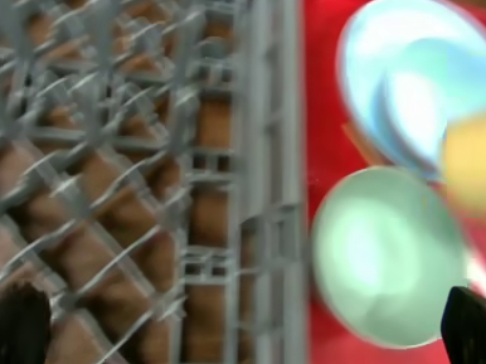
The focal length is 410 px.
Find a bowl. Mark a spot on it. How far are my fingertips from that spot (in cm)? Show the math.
Where the fingertips would meet: pixel (242, 308), depth ≈ 9.5 cm
Bowl: pixel (389, 243), depth ≈ 32.1 cm
Forward = object depth - fingertip depth = 32.1 - 9.5 = 22.6 cm
Right of the fingertips ≈ 11.3 cm
Down from the fingertips ≈ 2.9 cm
Distance = √(forward² + right² + down²) = √(22.6² + 11.3² + 2.9²) = 25.4 cm
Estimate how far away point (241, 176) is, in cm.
27.9
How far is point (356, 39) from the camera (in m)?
0.366
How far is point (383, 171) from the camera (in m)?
0.294
